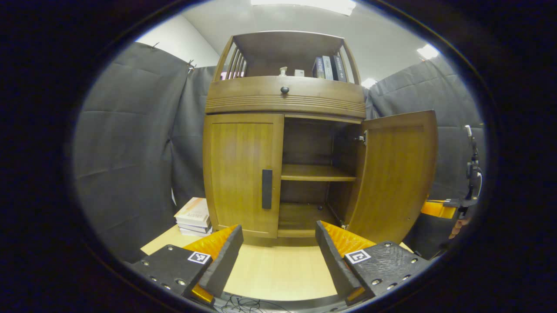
> As seen in the photo, which lies farther from the camera: the spot at (268, 154) or the spot at (293, 217)?
It's the spot at (293, 217).
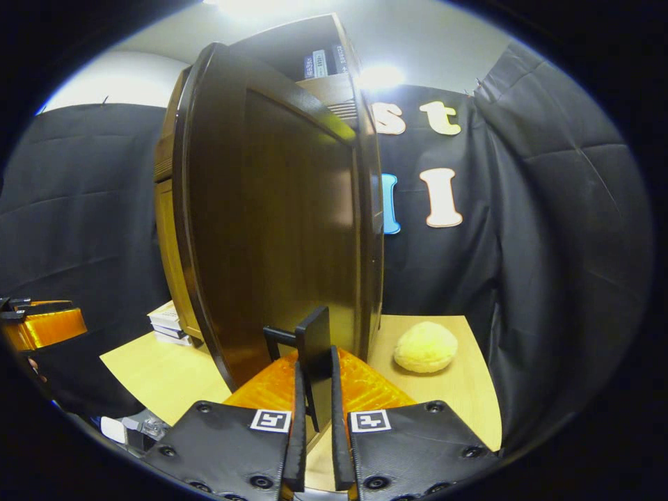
> As seen in the photo, which lies farther from the camera: the spot at (227, 306) or the spot at (443, 173)?
It's the spot at (443, 173).
